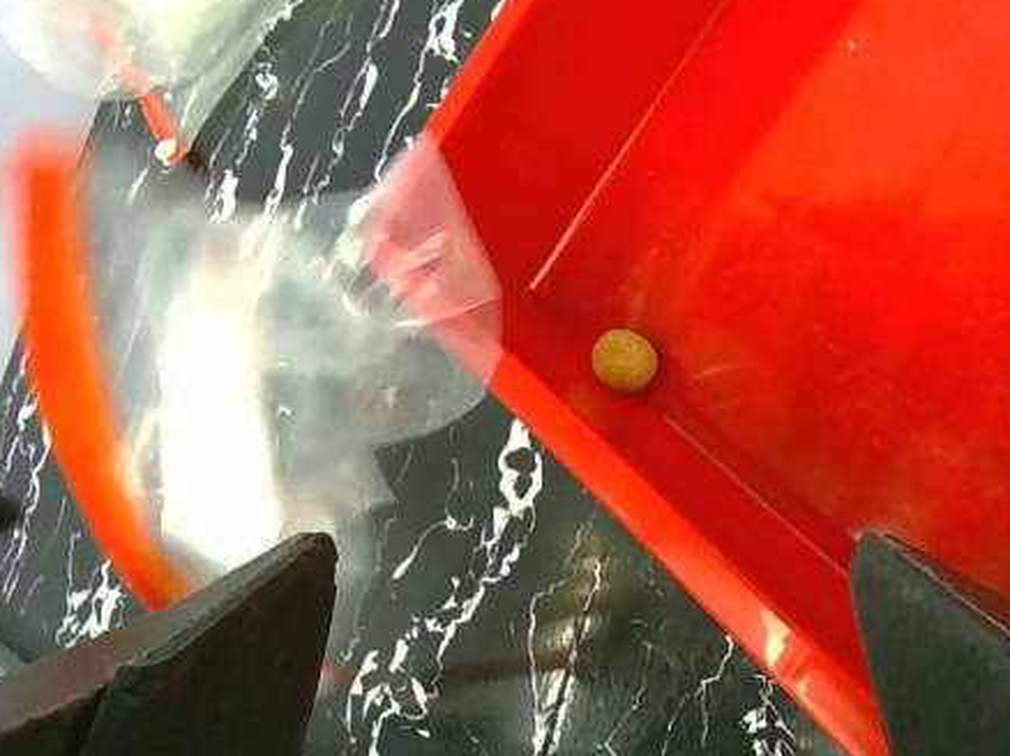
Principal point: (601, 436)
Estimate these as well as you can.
**Question:** The camera defines the axes x right, y down, z forward. What's the position of the small tan ball relative to it in millimeters?
**Answer:** (7, -28, 323)

